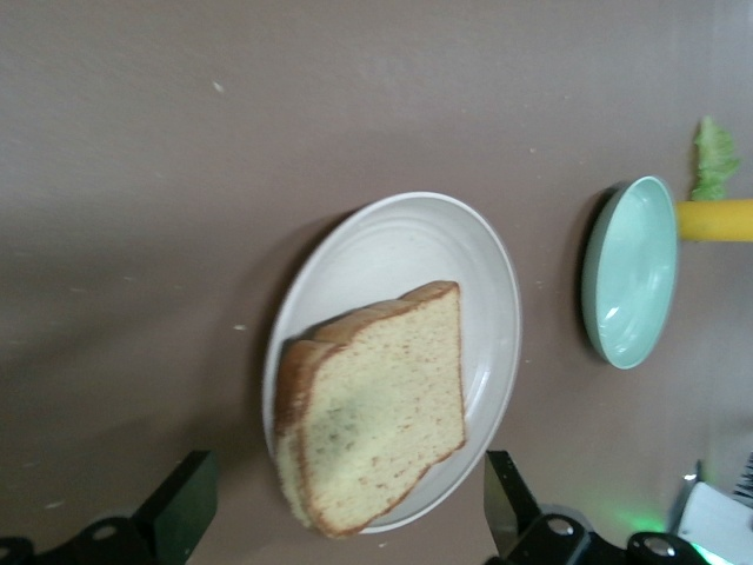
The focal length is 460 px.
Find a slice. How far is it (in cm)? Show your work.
Pixel: (370, 399)
Edge pixels: (365, 307), (373, 518)
Span in pixels = √((373 − 365)² + (518 − 307)²) = 211 px
Real span ≈ 11.4 cm
Distance = focal length × real span / span in pixels = 460 × 11.4 / 211 = 24.9 cm
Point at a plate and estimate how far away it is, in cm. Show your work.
Pixel: (631, 252)
Edge pixels: (622, 368), (636, 181)
Span in pixels = √((636 − 622)² + (368 − 181)²) = 188 px
Real span ≈ 19.9 cm
Distance = focal length × real span / span in pixels = 460 × 19.9 / 188 = 48.7 cm
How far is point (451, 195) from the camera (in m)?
0.314
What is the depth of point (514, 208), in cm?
36.5
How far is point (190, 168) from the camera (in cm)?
20.1
